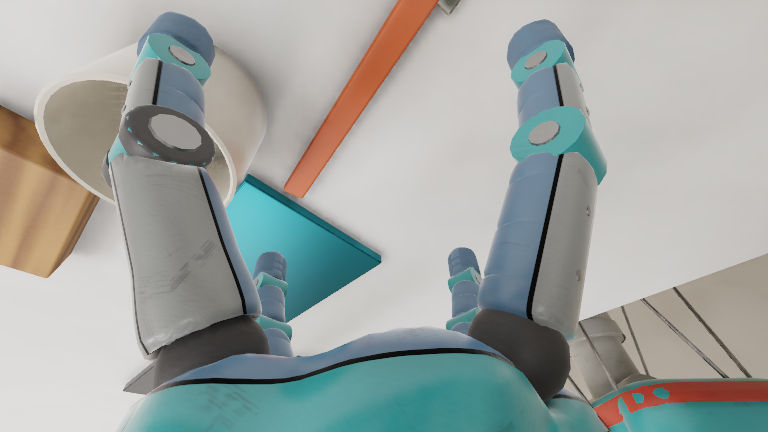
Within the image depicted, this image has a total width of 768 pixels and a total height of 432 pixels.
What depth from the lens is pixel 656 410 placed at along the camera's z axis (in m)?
0.372

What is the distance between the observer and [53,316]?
0.326 metres

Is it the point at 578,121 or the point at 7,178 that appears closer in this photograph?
the point at 578,121

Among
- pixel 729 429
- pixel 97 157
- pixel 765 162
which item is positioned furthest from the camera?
pixel 729 429

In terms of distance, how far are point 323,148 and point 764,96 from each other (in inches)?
11.55

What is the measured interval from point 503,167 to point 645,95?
9.4 centimetres

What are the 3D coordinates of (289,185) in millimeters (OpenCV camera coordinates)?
(-68, -22, 210)

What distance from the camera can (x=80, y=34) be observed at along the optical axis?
14.8 cm

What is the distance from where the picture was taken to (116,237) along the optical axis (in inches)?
9.74

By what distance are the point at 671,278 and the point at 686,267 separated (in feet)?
0.070

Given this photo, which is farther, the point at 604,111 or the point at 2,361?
the point at 2,361

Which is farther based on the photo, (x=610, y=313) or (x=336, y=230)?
(x=610, y=313)

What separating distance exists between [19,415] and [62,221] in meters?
0.706

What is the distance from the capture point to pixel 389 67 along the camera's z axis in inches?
6.28

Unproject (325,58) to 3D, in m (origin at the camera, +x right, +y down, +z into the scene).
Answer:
(-0.033, -0.088, 0.162)

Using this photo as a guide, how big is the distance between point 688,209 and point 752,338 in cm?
239.5

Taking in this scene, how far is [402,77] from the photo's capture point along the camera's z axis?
171 mm

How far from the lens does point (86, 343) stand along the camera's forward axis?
0.373 meters

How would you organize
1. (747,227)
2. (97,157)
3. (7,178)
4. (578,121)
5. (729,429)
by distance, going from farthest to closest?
(729,429) > (747,227) > (7,178) > (97,157) > (578,121)

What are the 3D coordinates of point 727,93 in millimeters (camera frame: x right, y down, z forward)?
(224, -80, 189)

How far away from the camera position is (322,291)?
11.92 inches

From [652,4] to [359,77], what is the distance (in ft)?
0.522

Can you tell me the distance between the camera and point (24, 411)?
539 millimetres
